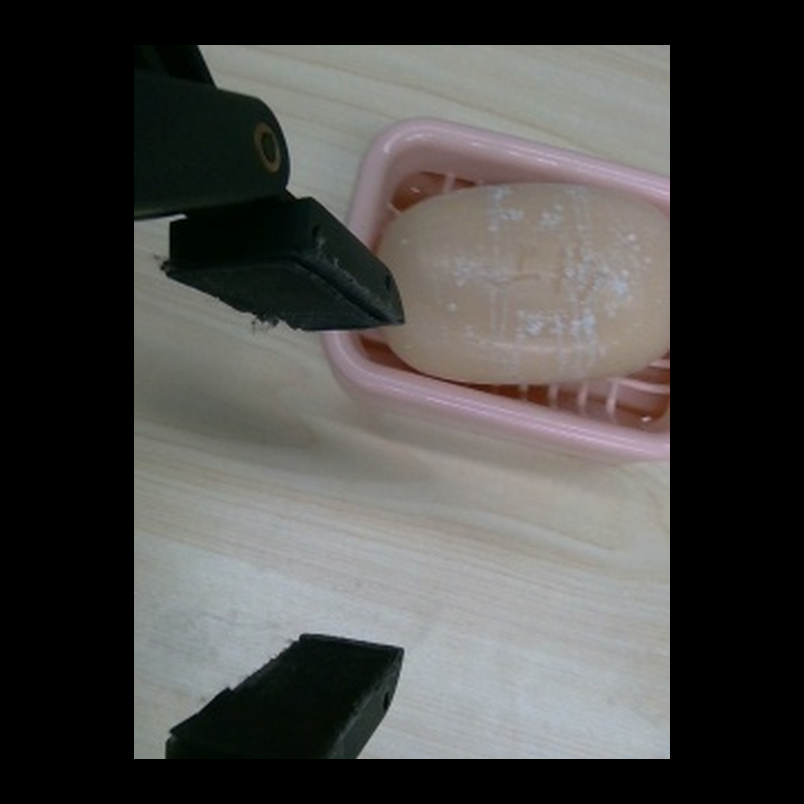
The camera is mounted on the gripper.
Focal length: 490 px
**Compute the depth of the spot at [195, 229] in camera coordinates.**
0.072 m

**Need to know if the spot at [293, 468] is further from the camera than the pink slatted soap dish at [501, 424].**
yes

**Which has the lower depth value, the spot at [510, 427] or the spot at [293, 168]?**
the spot at [510, 427]

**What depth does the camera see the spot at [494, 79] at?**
0.188 m

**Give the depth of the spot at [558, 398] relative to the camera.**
0.155 m

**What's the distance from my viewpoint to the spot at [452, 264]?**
0.134 m

